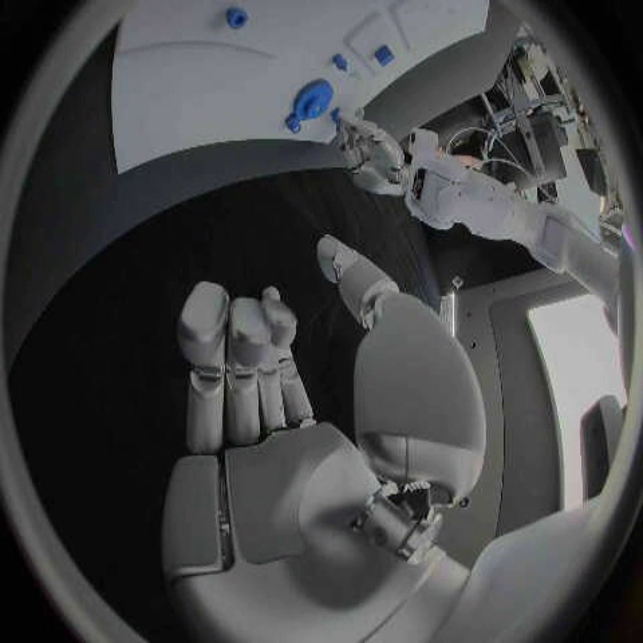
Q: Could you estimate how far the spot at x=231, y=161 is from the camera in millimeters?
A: 227
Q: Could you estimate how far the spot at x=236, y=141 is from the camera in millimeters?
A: 194
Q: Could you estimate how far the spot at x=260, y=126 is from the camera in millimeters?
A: 195
